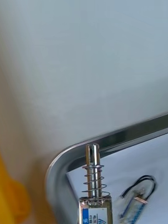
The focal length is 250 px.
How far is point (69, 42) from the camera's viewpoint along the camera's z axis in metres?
0.23

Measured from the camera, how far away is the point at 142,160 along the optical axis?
236 millimetres

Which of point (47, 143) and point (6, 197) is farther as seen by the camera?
point (47, 143)

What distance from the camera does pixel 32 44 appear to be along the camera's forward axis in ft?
0.76

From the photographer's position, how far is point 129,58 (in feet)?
0.76

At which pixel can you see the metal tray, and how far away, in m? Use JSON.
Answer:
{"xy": [142, 134], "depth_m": 0.206}

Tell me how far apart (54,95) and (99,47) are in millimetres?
61

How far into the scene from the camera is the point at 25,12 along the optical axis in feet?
0.75

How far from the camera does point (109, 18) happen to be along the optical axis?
8.97 inches

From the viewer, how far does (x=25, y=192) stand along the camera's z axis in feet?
0.78

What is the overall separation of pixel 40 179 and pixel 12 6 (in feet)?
0.53

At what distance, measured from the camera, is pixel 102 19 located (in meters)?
0.23

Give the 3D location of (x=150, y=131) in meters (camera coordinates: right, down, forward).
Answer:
(0.057, 0.017, 0.206)

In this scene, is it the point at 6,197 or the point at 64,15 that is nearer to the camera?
the point at 6,197

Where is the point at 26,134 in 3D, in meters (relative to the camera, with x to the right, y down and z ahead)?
(-0.054, 0.022, 0.236)

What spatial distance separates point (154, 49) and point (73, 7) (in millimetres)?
83

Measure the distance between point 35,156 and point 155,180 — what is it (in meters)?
0.12
